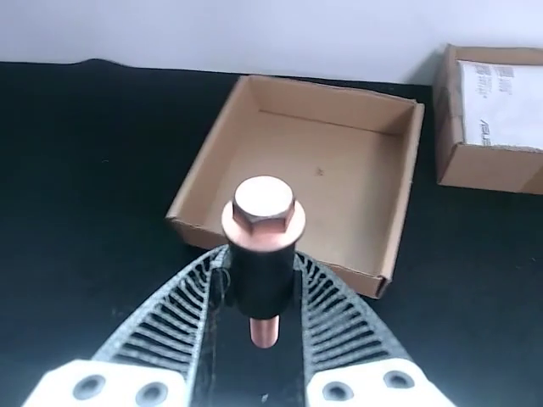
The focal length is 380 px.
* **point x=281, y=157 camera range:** 34.6 cm
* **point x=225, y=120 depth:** 32.7 cm
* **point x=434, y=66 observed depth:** 35.7 cm
